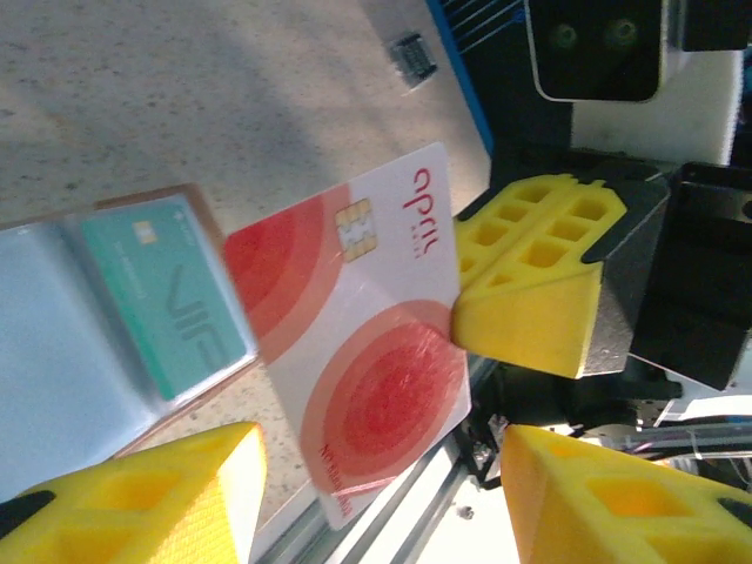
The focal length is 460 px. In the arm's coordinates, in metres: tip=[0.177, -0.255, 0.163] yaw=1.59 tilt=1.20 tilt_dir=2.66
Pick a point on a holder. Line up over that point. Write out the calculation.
Holder: at (71, 353)
Where the gripper would land: (319, 456)
Offset right in the picture ≈ -0.022 m
Offset up in the picture ≈ 0.043 m
Picture right, in the arm's axes = (cos(yaw), sin(yaw)) = (cos(1.59), sin(1.59)) = (-0.019, 1.000)
Picture up, in the arm's axes = (-sin(yaw), cos(yaw)) = (-1.000, -0.019)
Move = offset right × picture right + offset up × picture up = -0.022 × (-0.019, 1.000) + 0.043 × (-1.000, -0.019) = (-0.043, -0.023) m
Target = tip + move = (0.177, -0.255) + (-0.043, -0.023) = (0.134, -0.278) m
Distance to move = √((-0.043)² + (-0.023)²) = 0.049 m
Lined up before the move (within 0.02 m)? 0.049 ≥ 0.02, so no
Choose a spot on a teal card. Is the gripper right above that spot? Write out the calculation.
Teal card: at (165, 294)
Where the gripper would land: (319, 456)
Offset right in the picture ≈ 0.008 m, ignoring height (the point only appears left of the landing spot because of the viewpoint)
Offset up in the picture ≈ 0.080 m
Picture right, in the arm's axes = (cos(yaw), sin(yaw)) = (cos(1.59), sin(1.59)) = (-0.019, 1.000)
Picture up, in the arm's axes = (-sin(yaw), cos(yaw)) = (-1.000, -0.019)
Move = offset right × picture right + offset up × picture up = 0.008 × (-0.019, 1.000) + 0.080 × (-1.000, -0.019) = (-0.080, 0.006) m
Target = tip + move = (0.177, -0.255) + (-0.080, 0.006) = (0.097, -0.249) m
Distance to move = √((-0.080)² + 0.006²) = 0.080 m
Lined up (within 0.02 m)? 0.080 ≥ 0.02, so no
